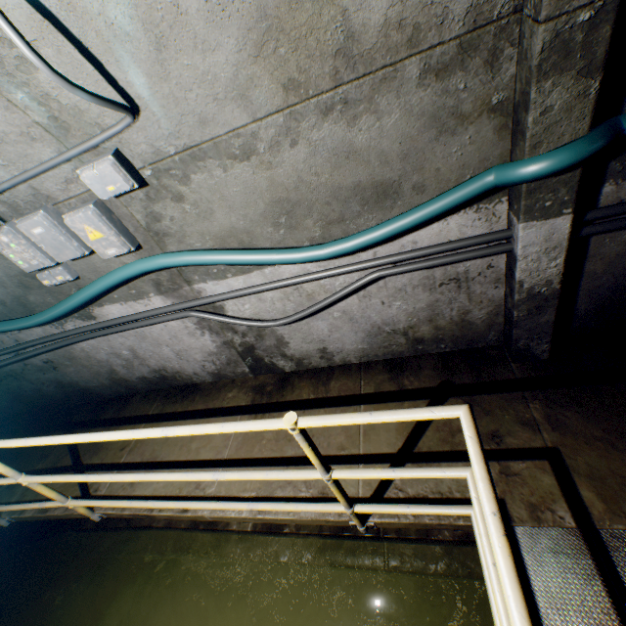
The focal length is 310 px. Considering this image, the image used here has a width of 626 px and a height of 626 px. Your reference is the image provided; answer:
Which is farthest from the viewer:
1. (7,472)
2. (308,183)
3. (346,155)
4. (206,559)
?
(206,559)

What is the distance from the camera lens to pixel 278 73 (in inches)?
62.4

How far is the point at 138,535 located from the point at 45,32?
4.33 meters

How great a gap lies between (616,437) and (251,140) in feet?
9.52

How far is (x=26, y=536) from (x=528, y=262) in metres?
5.96

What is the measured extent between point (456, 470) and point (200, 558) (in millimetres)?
3085

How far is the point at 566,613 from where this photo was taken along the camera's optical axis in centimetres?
151

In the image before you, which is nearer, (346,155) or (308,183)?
(346,155)

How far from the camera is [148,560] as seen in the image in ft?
11.0

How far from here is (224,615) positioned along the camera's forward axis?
2.77 metres

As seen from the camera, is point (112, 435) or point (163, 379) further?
point (163, 379)

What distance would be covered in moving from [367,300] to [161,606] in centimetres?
349

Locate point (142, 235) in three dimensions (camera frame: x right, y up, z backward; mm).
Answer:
(-1335, 608, -2447)

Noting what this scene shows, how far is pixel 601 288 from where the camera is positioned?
90.0 inches

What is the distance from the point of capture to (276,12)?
138cm

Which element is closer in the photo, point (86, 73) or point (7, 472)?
point (86, 73)

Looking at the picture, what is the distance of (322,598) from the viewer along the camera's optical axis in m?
2.63

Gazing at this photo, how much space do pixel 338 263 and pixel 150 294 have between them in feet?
5.87

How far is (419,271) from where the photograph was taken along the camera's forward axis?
2387 mm

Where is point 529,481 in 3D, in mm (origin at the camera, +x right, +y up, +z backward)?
(1344, -1047, -1941)

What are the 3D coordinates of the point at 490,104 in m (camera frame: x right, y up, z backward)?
(0.93, 1.09, -1.63)

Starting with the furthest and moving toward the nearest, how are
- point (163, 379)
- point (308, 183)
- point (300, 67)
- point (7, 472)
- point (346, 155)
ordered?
1. point (163, 379)
2. point (7, 472)
3. point (308, 183)
4. point (346, 155)
5. point (300, 67)

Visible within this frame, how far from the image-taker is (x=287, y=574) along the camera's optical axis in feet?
9.34
